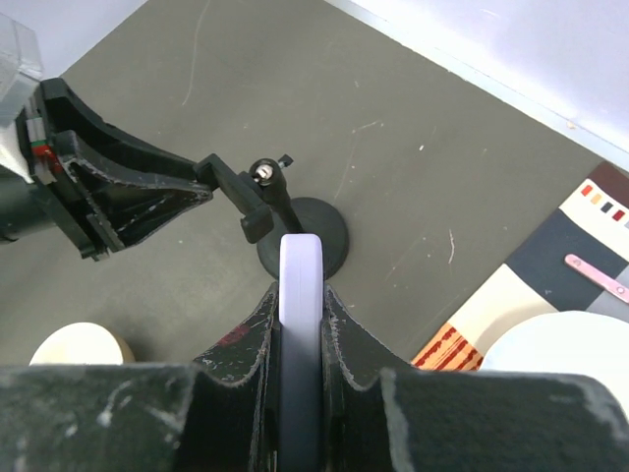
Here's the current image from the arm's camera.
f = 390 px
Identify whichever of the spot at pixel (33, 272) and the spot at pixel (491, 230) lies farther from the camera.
The spot at pixel (33, 272) is the farther one.
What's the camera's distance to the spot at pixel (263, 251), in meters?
0.469 meters from the camera.
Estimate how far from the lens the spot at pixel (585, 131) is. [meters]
About 0.473 meters.
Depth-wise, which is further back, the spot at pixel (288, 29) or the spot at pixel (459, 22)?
The spot at pixel (288, 29), it's more distant.
